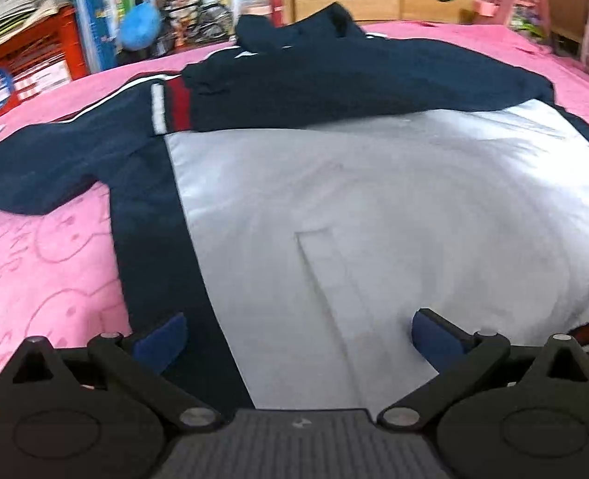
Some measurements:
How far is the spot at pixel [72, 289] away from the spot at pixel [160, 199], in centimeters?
7.8 centimeters
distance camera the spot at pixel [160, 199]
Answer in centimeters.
20.6 centimeters
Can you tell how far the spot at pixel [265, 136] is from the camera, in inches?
9.2 inches
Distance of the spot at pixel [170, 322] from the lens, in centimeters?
11.9 centimeters
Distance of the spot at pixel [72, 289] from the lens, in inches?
6.6 inches
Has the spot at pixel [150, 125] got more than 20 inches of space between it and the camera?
No
